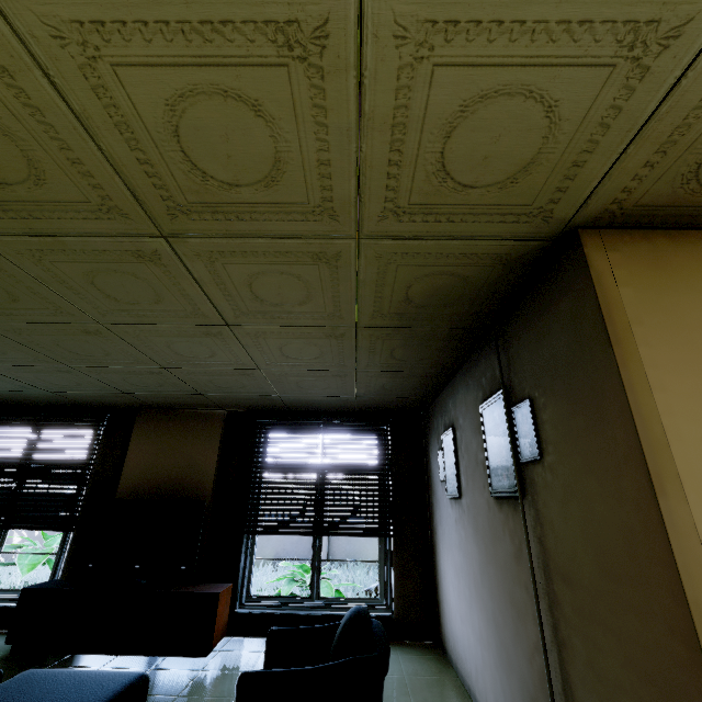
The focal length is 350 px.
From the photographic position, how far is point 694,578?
112cm

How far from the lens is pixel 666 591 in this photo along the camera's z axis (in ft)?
3.85

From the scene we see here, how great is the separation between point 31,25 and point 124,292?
5.02 feet

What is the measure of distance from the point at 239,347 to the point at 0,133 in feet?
6.55

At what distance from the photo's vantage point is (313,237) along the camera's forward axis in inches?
70.6

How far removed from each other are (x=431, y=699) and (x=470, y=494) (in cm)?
177

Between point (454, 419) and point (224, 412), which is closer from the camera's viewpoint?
point (454, 419)

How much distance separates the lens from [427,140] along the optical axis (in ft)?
4.27

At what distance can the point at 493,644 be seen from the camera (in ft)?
8.57

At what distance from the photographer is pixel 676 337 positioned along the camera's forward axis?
145 centimetres

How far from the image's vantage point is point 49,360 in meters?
3.52

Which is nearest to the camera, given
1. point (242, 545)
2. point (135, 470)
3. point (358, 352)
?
point (358, 352)

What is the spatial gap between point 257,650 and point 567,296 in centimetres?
474

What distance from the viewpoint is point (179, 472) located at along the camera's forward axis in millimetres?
4957

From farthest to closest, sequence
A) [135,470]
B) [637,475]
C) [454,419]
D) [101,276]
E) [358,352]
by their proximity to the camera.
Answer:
[135,470], [454,419], [358,352], [101,276], [637,475]

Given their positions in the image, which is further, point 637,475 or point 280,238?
point 280,238

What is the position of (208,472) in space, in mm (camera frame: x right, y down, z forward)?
(-2004, 1710, 4953)

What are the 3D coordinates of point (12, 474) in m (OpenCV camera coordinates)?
(-4.81, 1.75, 4.99)

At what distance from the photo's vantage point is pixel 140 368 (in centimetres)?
367

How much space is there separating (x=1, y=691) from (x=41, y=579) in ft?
26.2

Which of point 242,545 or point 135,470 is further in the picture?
point 135,470

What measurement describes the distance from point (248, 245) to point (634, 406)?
187cm

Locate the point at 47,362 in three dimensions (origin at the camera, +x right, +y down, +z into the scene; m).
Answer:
(-3.09, 0.12, 3.58)
